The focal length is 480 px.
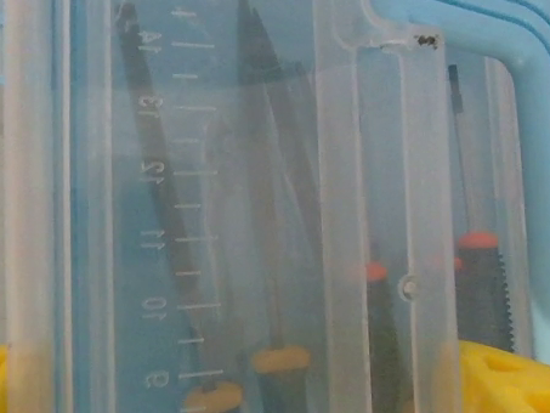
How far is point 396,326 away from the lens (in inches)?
3.53

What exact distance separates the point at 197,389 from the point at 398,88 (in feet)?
0.224

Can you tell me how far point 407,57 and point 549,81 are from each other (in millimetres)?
41

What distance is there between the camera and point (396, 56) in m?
0.093

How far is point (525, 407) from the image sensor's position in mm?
70

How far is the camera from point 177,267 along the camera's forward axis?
88 millimetres

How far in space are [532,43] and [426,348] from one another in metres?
0.074

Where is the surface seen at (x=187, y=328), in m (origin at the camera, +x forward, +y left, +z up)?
(0.088, 0.016, -0.022)

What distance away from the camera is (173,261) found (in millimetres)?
88

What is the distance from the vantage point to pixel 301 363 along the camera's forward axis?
0.092 m

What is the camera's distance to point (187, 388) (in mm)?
87

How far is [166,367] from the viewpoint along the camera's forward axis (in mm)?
85

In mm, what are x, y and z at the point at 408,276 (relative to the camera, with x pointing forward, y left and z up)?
(91, -25, -13)

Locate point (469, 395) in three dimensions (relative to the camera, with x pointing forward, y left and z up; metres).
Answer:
(0.083, -0.032, -0.032)

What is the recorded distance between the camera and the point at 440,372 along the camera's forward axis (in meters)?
0.087
